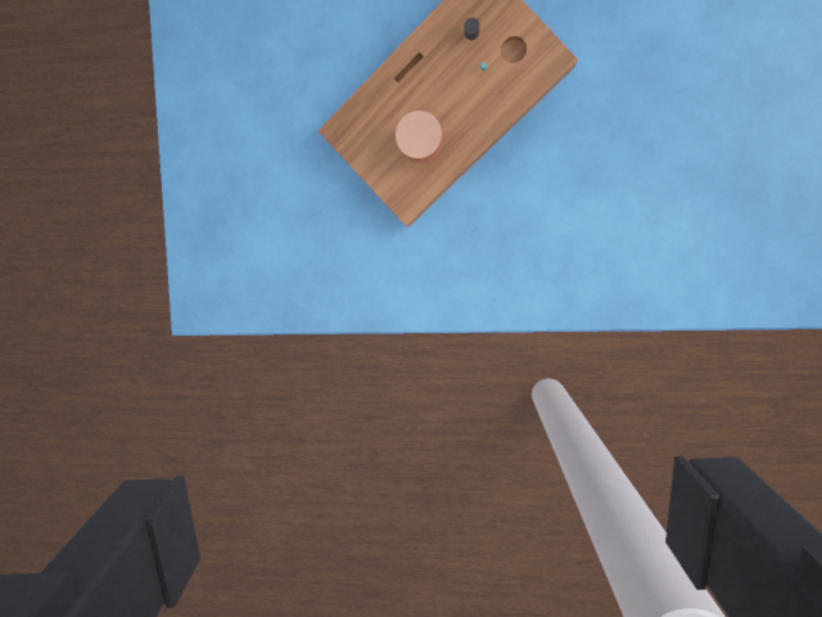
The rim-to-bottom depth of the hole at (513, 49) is 0.8cm.
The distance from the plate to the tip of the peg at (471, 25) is 1.3cm.
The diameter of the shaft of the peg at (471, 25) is 1.3cm.
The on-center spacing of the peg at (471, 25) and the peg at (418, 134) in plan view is 10.2cm.
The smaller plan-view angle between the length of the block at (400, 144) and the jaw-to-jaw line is 40°.
